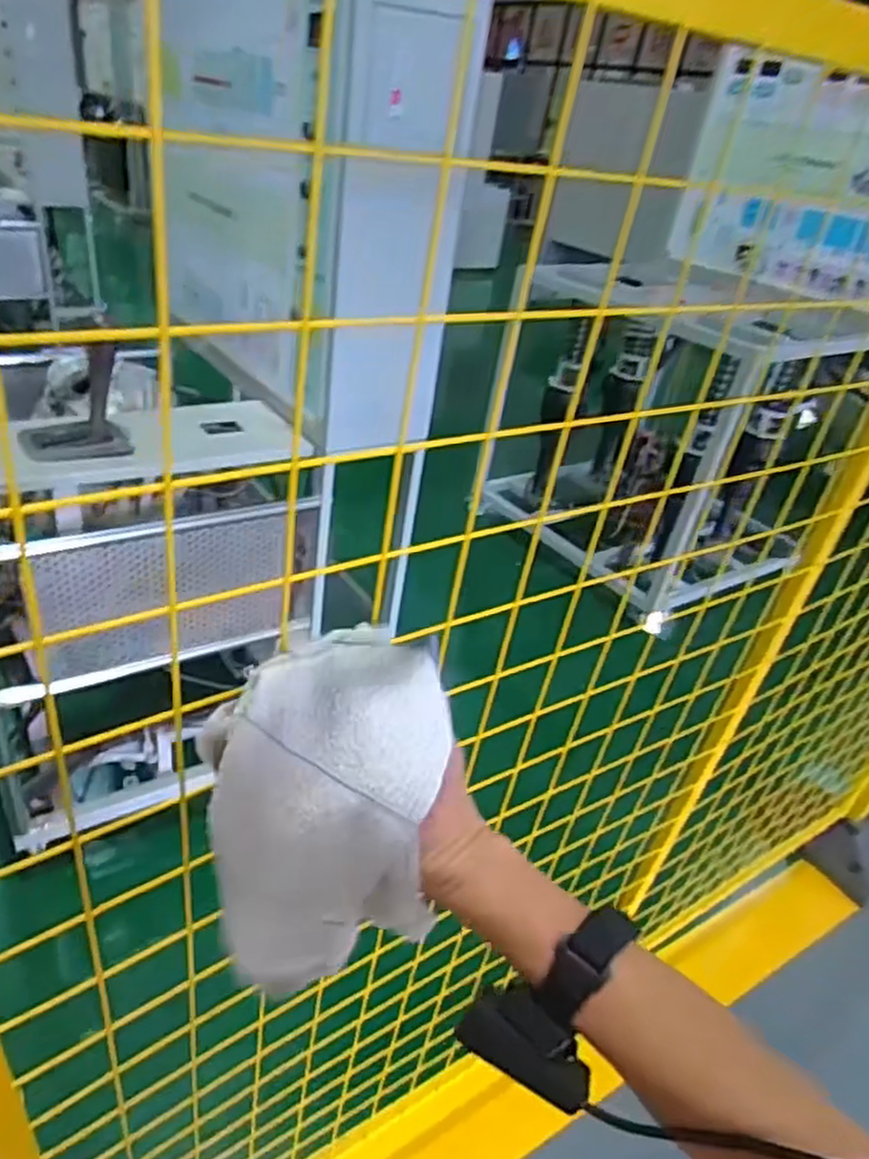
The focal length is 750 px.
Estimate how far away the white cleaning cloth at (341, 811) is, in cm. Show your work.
Opposite edges: (326, 633), (324, 978)
Physical span ≈ 21.9 cm
Apparent span = √((326 − 324)² + (978 − 633)²) = 345 px
Depth = focal length × physical span / apparent span = 750 × 21.9 / 345 = 47.6 cm
